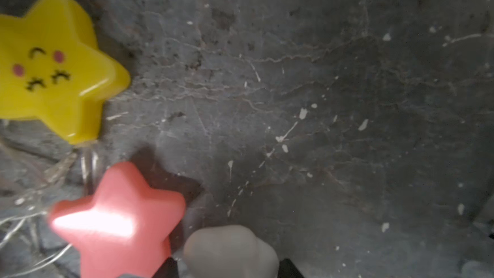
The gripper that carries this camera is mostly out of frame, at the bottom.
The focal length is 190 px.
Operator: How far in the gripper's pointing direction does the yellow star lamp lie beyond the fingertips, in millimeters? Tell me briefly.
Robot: Roughly 25 mm ahead of the tips.
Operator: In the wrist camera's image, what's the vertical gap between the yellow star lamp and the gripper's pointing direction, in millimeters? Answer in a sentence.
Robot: Go 79 mm up.
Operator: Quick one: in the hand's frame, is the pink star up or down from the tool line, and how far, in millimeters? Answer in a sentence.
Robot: Moving 23 mm up aligns it.
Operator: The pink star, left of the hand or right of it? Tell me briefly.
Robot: Left, no doubt.
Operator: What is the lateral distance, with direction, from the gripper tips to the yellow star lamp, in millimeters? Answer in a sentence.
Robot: That's 78 mm to the left.
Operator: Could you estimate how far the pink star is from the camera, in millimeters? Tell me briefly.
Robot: Close to 89 mm.
